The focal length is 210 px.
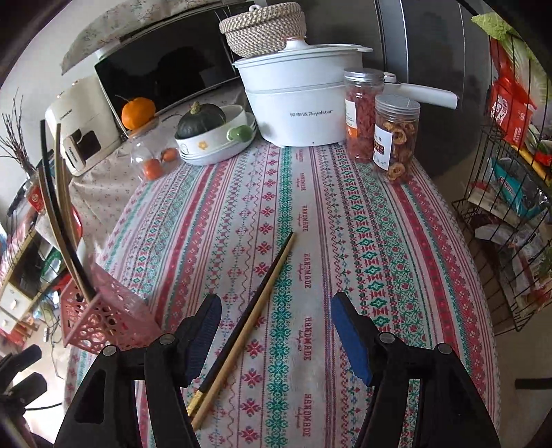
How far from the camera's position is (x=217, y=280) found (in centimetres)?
22.9

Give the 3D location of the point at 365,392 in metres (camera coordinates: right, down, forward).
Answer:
(0.071, 0.122, 0.130)

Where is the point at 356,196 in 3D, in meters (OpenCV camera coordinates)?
(0.103, -0.060, 0.260)

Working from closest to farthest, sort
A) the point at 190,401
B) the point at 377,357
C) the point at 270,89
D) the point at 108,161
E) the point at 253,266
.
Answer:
the point at 377,357 < the point at 190,401 < the point at 253,266 < the point at 270,89 < the point at 108,161

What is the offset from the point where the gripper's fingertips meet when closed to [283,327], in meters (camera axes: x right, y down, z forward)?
(0.004, 0.041, 0.054)

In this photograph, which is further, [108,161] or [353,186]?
[108,161]

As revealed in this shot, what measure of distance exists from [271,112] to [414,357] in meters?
0.35

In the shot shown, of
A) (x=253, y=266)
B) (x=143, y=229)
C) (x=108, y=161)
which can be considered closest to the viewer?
(x=253, y=266)

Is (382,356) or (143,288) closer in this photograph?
(382,356)

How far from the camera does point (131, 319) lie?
0.526ft

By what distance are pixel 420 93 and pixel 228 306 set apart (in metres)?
0.47

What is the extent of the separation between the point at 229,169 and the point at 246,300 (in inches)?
9.77

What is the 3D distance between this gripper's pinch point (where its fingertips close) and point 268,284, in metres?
0.08

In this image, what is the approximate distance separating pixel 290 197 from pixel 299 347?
0.19 m

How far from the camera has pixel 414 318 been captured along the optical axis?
15.6cm

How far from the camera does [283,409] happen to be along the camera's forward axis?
136 millimetres

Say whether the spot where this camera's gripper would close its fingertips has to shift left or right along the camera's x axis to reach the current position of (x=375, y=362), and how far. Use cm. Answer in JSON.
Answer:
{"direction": "right", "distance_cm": 3.6}

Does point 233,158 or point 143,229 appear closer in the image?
point 143,229

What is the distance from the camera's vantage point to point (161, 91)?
0.38 meters

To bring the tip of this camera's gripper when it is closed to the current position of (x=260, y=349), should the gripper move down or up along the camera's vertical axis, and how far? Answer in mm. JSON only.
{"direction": "down", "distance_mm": 60}

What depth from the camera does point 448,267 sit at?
0.17 metres

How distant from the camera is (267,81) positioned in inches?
9.75

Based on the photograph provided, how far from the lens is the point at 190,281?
0.23 metres

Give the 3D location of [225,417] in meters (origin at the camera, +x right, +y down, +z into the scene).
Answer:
(-0.046, 0.155, 0.137)

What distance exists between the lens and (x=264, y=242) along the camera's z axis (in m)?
0.25

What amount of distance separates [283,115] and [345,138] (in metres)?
0.11

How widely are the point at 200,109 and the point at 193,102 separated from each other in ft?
0.70
